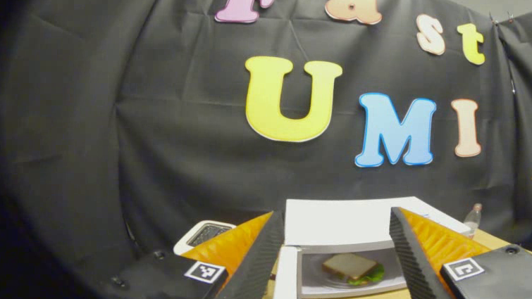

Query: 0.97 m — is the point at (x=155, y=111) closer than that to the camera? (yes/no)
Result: yes
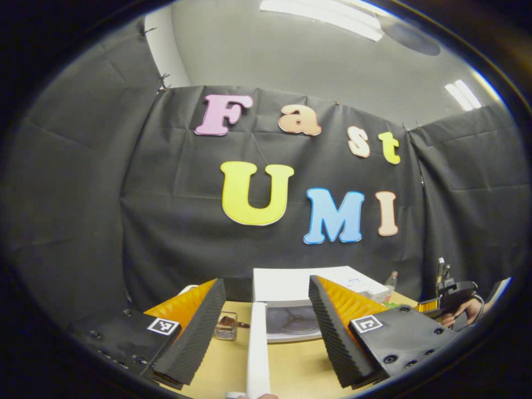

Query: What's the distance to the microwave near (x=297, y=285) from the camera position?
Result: Roughly 0.490 m from the viewpoint.
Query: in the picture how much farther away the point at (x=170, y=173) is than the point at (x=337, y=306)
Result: 0.666 m.
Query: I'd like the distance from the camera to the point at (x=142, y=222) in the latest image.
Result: Around 0.676 m.
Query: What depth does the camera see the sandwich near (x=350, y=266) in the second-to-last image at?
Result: Estimated at 0.549 m.
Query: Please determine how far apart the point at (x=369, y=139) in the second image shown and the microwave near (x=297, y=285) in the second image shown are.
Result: Somewhere around 1.097 m.
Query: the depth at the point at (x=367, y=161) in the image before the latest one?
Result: It's 0.778 m away.
